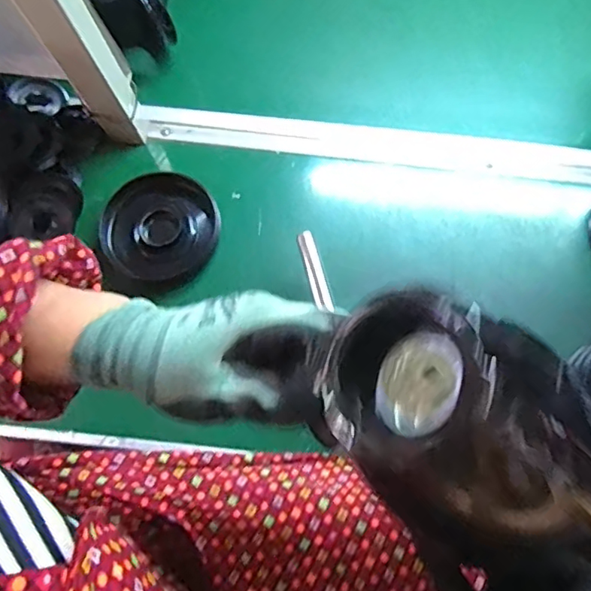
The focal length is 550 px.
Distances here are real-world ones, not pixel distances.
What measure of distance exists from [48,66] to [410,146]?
406 millimetres

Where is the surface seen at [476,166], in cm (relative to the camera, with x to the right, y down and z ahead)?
(21.0, -15.1, 60.6)

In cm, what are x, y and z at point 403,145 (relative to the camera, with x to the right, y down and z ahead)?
(12.7, -17.8, 61.8)

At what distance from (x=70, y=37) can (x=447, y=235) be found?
43.8 cm

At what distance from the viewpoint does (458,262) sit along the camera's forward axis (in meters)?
0.58

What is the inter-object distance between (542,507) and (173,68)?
618mm

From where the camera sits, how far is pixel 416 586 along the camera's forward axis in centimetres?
41.6

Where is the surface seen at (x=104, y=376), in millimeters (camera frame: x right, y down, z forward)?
(-106, 42, 324)

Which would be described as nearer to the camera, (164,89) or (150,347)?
(150,347)

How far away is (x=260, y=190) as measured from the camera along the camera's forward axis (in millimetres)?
620

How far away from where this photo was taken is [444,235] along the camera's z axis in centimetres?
58.9

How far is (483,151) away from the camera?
0.61m

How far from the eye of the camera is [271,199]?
616 mm

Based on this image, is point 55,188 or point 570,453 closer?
point 570,453

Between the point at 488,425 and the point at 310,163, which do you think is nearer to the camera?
the point at 488,425

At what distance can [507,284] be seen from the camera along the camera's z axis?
575 millimetres

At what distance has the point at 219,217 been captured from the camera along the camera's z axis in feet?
1.93

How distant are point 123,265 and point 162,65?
10.53 inches

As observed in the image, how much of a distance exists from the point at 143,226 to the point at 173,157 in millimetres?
91

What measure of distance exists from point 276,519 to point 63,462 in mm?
175

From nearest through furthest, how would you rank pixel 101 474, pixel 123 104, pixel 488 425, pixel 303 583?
pixel 488 425 → pixel 303 583 → pixel 101 474 → pixel 123 104

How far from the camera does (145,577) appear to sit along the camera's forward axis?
312mm

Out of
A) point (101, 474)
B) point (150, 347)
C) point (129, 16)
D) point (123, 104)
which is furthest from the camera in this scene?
point (129, 16)
